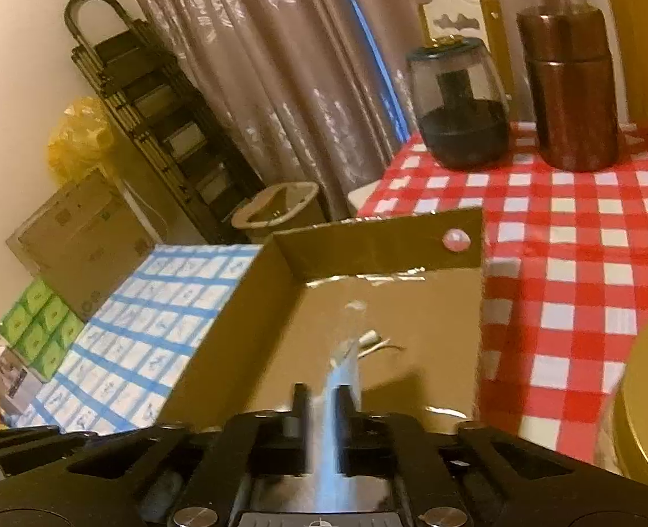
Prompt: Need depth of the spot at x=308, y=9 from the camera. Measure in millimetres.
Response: 1454 millimetres

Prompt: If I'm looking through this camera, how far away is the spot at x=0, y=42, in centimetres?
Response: 129.7 centimetres

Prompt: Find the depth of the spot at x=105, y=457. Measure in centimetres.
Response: 7.5 centimetres

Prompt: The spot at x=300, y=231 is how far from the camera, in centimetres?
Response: 43.1 centimetres

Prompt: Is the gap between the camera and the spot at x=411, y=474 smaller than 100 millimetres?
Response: yep

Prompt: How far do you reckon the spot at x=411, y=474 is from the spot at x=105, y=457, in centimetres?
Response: 6.3 centimetres

